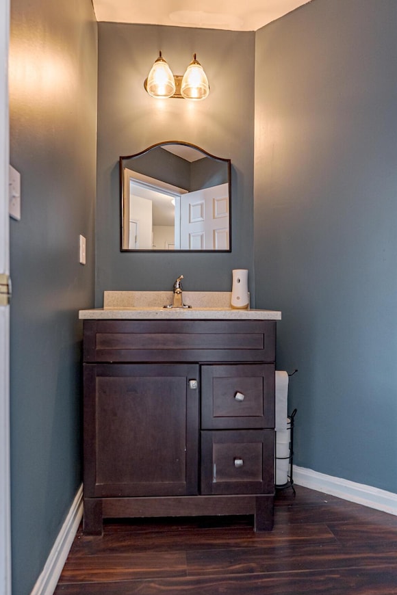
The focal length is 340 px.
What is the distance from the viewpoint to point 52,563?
1.03 metres

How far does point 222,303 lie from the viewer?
6.17 feet

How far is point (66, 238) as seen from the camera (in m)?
1.27

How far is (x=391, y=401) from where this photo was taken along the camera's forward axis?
4.97 feet

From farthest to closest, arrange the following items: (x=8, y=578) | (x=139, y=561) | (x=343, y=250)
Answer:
1. (x=343, y=250)
2. (x=139, y=561)
3. (x=8, y=578)

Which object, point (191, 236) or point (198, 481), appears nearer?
point (198, 481)

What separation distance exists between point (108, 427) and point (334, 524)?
1.01m

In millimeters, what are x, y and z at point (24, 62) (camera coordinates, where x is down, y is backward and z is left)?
(-602, -886, 445)

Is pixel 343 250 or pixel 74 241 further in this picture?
pixel 343 250

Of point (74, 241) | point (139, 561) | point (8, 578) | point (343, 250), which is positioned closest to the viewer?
point (8, 578)

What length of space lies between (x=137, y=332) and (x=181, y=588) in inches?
32.9

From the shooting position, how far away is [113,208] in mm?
1867

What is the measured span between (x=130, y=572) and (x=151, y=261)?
135cm

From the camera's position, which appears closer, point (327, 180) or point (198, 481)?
point (198, 481)

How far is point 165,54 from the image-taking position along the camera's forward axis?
6.20 feet

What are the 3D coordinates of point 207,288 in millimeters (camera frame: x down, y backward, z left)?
(-50, -1897, -51)

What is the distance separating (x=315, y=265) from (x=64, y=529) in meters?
1.54

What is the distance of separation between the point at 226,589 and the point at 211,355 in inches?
29.1

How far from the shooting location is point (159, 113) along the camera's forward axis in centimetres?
188

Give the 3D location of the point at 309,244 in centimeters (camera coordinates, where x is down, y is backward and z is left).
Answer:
(-27, -174, -56)

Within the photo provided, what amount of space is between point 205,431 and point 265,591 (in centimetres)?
51

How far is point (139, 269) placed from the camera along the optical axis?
1.87m

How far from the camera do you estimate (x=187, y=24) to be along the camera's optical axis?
1887 mm
